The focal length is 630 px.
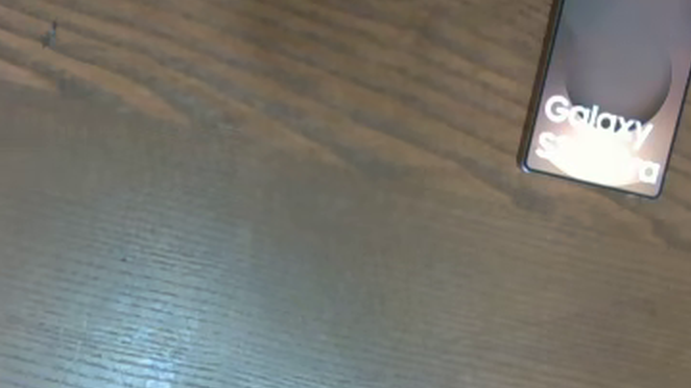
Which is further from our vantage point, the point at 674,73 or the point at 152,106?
the point at 674,73

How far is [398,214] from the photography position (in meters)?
0.307

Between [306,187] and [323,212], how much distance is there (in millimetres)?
15

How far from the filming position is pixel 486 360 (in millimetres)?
318

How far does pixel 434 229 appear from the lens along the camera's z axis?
0.310m

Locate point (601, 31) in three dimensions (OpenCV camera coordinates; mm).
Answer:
(125, -79, 304)

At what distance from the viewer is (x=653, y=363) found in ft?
1.086

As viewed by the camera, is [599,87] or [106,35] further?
[599,87]

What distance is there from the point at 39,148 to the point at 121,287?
0.072m

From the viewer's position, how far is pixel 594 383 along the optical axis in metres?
0.327

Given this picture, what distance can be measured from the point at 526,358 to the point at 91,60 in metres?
0.257

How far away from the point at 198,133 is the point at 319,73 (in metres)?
0.063

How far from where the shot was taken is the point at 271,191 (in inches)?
11.77

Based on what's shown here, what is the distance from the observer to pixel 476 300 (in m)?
0.316

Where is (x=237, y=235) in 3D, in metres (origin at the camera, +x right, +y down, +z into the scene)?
(-0.051, 0.020, 0.298)

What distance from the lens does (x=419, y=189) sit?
308 millimetres

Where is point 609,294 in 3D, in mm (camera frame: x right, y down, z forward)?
(141, 54, 325)

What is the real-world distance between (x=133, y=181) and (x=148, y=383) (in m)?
0.097

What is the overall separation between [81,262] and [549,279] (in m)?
0.231

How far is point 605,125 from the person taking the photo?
1.011 ft
